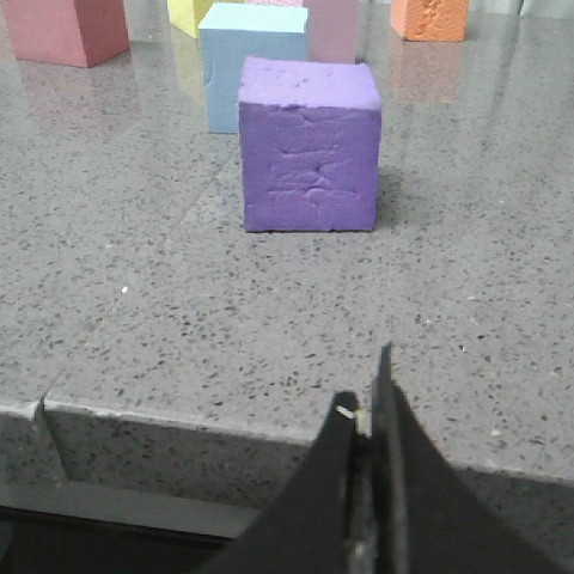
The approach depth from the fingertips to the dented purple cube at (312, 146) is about 14.9 cm.
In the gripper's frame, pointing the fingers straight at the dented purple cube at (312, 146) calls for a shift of 2.3 cm to the left and 3.4 cm up.
